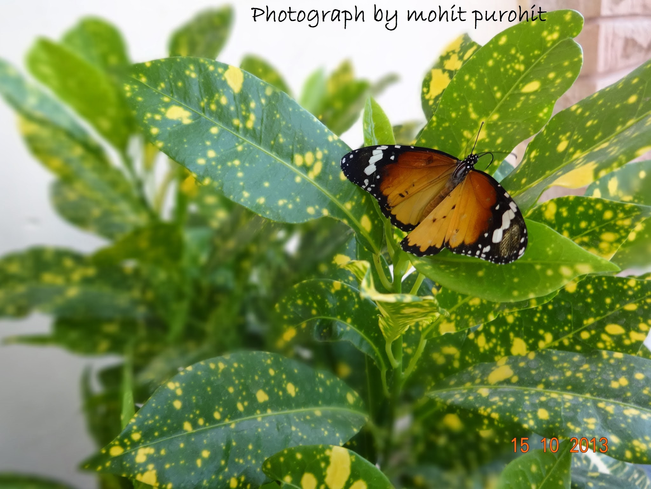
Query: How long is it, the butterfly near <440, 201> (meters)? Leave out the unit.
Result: 0.072
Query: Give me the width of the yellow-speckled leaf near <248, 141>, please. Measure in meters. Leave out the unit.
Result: 0.040
